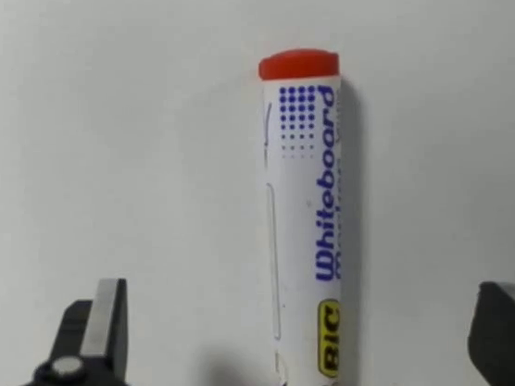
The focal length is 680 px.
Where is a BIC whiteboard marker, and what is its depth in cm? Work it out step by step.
Pixel: (307, 199)
Edge pixels: (270, 250), (340, 246)
Size in pixels = √((340 − 270)² + (250 − 246)²) = 70 px
Real size ≈ 1.8 cm
Distance from the camera = focal length × real size / size in pixels = 680 × 1.8 / 70 = 17.5 cm
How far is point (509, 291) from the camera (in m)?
0.15
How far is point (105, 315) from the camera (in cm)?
13.6
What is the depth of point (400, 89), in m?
0.18
